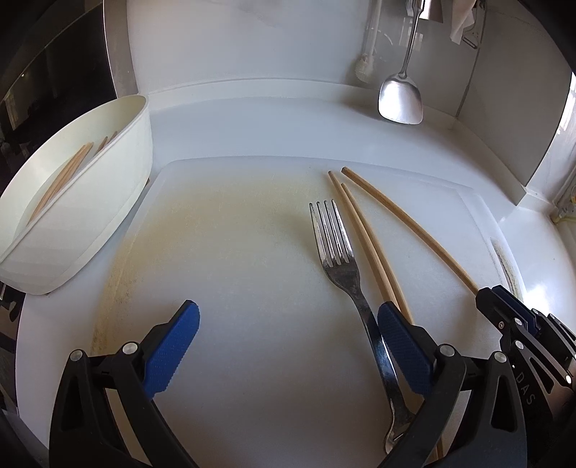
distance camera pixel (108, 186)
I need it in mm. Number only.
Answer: 123
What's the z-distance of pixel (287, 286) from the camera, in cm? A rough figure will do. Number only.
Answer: 13
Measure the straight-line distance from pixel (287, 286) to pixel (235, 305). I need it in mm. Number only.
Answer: 33
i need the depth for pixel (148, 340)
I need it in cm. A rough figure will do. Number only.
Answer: 7
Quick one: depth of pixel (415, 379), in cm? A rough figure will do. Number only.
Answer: 6
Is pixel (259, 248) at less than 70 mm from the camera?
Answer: no
